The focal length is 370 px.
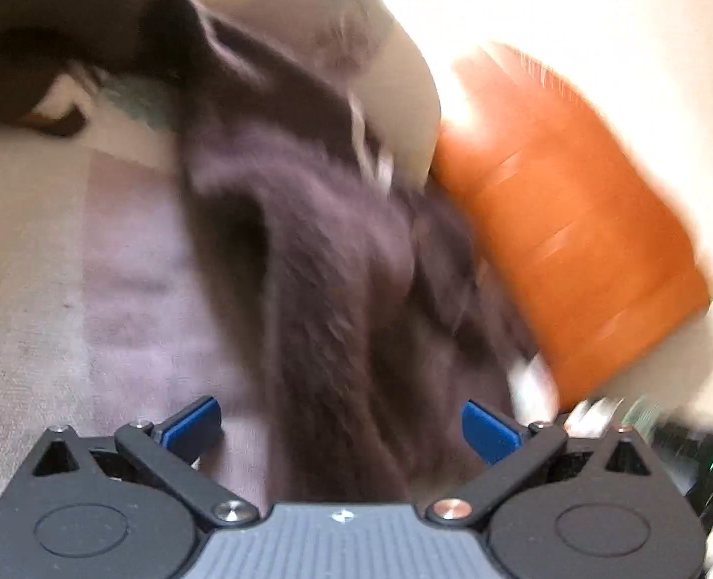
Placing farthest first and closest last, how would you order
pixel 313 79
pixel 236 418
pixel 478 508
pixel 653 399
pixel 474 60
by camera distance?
pixel 474 60 → pixel 653 399 → pixel 313 79 → pixel 236 418 → pixel 478 508

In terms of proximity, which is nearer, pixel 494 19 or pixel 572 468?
pixel 572 468

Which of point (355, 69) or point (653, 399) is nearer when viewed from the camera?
point (355, 69)

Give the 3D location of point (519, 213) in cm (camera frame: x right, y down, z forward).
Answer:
(44.5, -21.2, 94.3)

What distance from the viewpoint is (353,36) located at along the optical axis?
1.712ft

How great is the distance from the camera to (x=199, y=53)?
0.692ft

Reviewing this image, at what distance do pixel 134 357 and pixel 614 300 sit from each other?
3.174 feet

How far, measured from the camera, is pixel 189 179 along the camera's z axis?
0.663 feet

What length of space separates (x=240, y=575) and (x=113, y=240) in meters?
0.145

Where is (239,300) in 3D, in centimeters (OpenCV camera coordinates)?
(-5.8, 0.5, 17.9)

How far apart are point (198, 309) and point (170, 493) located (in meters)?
0.104

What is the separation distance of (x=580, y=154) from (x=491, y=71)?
473 mm

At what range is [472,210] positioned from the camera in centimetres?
101.3

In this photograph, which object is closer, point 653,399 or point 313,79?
point 313,79

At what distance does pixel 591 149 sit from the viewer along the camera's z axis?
2.913 feet

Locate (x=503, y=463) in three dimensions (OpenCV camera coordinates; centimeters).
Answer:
(3.4, 3.9, 7.4)

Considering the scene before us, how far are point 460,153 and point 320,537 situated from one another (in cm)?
116.5

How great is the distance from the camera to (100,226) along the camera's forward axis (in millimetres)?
134

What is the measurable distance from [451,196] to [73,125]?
102.4 centimetres

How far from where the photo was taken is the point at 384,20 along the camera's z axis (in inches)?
22.02

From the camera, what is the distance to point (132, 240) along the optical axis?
0.476 ft

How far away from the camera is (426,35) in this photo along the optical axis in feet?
4.329

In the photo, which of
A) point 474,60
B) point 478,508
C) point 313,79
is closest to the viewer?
point 478,508
